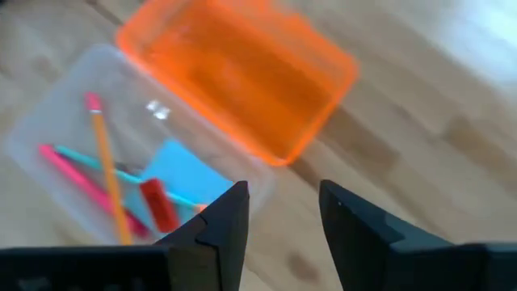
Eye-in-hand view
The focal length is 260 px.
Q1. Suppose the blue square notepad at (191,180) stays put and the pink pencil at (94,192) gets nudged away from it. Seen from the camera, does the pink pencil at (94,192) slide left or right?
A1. Left.

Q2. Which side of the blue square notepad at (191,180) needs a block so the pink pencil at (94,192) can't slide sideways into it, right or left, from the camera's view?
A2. Left.

